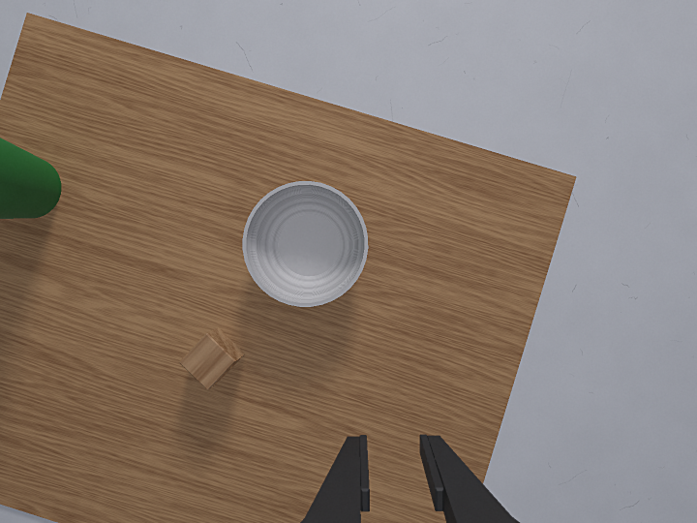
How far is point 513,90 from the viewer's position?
41.3 centimetres

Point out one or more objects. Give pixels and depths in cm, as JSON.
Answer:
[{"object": "bowl", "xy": [305, 243], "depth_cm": 40.9}, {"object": "block", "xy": [211, 357], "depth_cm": 38.0}]

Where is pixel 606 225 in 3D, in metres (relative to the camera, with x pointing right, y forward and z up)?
(0.230, 0.411, 0.032)

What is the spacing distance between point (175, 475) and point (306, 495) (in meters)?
0.119

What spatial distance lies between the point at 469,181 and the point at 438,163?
0.032 meters

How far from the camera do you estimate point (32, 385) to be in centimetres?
41.7

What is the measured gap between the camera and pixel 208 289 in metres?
0.414

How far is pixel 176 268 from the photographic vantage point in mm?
415

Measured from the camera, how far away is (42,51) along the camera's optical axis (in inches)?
16.47

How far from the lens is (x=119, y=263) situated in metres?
0.416

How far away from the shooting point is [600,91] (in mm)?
412

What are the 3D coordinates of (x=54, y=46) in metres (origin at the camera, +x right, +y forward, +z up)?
(-0.266, 0.418, 0.194)

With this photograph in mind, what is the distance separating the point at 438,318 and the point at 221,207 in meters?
0.218

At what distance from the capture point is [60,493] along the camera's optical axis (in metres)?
0.415

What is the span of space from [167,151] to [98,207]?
8.1 cm
